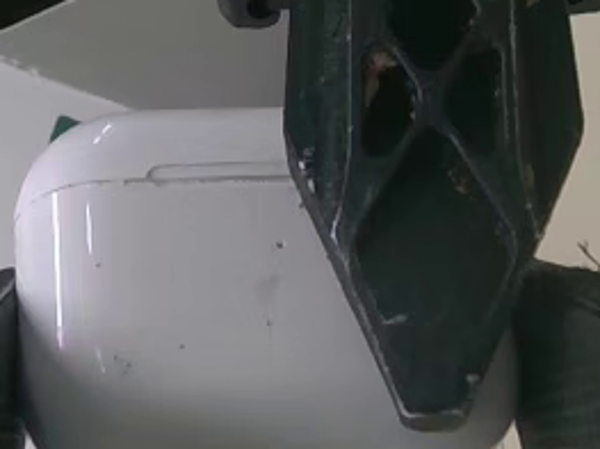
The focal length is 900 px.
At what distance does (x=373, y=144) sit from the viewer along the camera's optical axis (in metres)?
0.08

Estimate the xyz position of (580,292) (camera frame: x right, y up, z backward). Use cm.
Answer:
(2.5, -0.6, -8.4)

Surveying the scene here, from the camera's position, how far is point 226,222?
0.293ft

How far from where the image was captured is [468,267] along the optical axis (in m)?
0.08

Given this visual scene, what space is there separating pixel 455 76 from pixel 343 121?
11 millimetres

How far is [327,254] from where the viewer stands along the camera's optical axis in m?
0.08

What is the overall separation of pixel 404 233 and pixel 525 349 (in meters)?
0.02

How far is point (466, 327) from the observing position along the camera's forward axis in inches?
3.10

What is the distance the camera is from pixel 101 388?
85mm

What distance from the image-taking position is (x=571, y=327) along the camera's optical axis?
0.08 meters

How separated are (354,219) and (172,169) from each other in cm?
2.1

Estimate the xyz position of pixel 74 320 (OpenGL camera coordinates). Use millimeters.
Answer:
(-22, -9, -86)

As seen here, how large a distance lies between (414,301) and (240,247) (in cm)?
1.9

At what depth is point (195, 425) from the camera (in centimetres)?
8.6

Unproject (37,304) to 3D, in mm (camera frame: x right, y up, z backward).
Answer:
(-26, -8, -87)

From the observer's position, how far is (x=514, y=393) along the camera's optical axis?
0.309 ft
